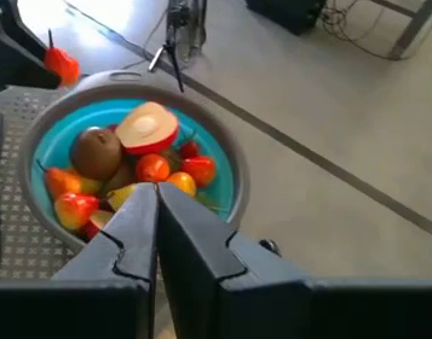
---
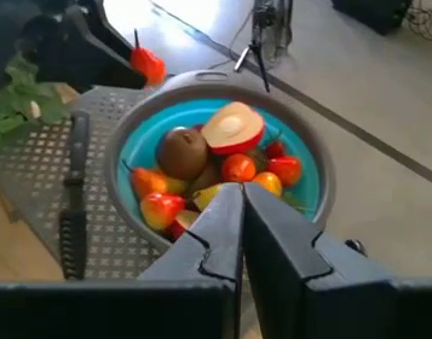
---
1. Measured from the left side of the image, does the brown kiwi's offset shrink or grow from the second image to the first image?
shrink
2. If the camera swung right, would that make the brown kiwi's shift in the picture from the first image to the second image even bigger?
no
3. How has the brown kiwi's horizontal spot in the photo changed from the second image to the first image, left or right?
left
